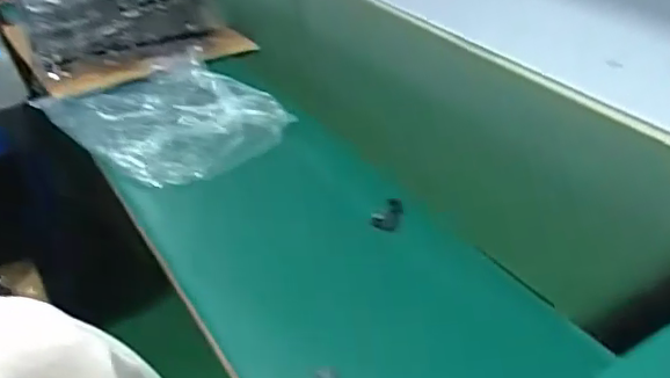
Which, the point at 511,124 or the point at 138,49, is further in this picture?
the point at 511,124

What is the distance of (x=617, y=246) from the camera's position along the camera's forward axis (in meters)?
1.450

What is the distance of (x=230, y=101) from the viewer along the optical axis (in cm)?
115.1

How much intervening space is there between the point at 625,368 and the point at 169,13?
1002 mm

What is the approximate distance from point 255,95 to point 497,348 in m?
0.614

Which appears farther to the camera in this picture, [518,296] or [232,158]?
[232,158]

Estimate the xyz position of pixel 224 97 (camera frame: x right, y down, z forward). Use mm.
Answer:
(-190, -156, 1176)

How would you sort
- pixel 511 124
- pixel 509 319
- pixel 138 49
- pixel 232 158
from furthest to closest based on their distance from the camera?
pixel 511 124 > pixel 138 49 > pixel 232 158 > pixel 509 319

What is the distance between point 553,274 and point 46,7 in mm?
1267

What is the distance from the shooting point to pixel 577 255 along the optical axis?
1562 mm

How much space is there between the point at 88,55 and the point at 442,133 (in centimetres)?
87.3

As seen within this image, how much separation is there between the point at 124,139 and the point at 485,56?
73.0cm

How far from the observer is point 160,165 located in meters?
1.058

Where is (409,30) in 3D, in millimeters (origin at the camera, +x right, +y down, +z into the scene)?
(169, -357, 1548)

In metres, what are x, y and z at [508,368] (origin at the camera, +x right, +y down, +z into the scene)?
(0.178, 0.183, 0.702)

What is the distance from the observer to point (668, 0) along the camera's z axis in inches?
47.07

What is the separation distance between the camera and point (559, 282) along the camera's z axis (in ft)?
5.466

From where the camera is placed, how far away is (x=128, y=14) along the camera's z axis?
1277mm

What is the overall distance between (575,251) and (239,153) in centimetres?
85.7

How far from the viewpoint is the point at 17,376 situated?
17.0 centimetres

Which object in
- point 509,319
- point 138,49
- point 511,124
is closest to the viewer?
point 509,319

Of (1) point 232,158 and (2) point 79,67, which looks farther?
(2) point 79,67

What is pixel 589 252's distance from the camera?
1.517 metres
